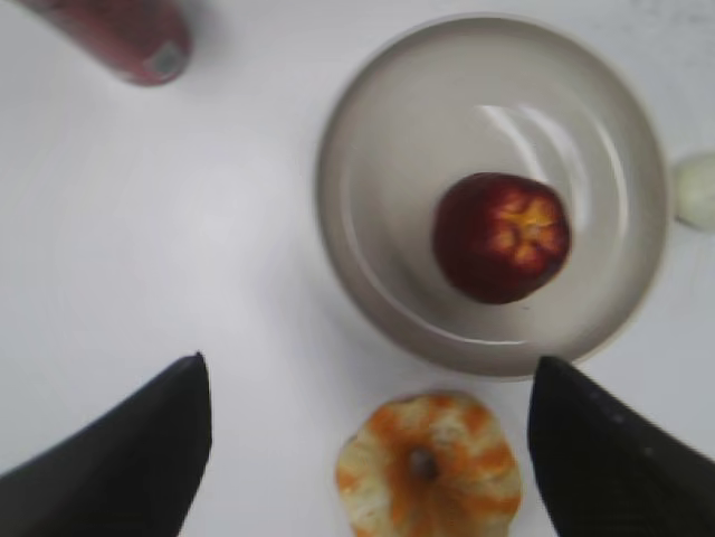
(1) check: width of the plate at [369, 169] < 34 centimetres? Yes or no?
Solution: Yes.
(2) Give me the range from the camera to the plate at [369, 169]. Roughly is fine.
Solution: 35 centimetres.
